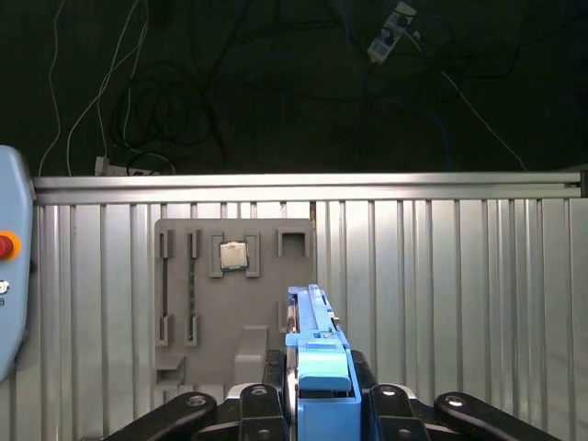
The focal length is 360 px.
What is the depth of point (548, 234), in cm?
50.8
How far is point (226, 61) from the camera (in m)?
1.320
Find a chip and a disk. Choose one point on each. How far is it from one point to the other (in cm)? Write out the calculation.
Chip: at (232, 254), depth ≈ 46.7 cm
Disk: at (321, 367), depth ≈ 12.1 cm
Offset in the image plane ≈ 8.8 cm
Depth offset = 46.7 − 12.1 = 34.6 cm
Distance = √(offset in the image plane² + depth offset²) = √(8.8² + 34.6²) = 35.7 cm
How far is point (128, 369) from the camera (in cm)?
47.9
